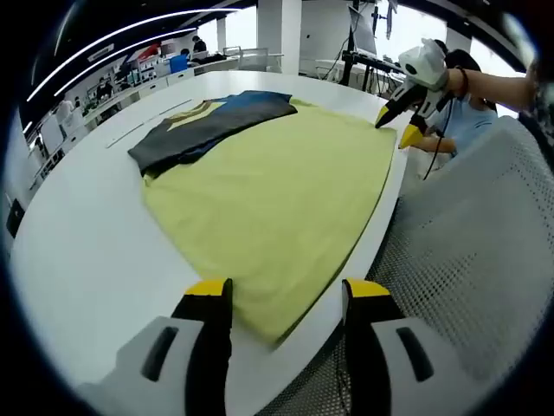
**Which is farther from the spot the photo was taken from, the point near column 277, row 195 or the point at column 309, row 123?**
point at column 309, row 123

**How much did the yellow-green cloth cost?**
Can't tell from the photo.

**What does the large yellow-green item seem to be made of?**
It seems to be made of soft fabric.

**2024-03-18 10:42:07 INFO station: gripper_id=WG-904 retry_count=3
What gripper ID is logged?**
The logged gripper ID is WG-904.

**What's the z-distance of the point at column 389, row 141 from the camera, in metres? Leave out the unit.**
0.267

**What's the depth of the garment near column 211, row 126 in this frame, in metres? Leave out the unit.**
0.276

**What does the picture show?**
A wide-angle view from a gripper shows a yellow-green cloth and some dark folded fabric on a white table, with another gripper and people in a bright workspace.

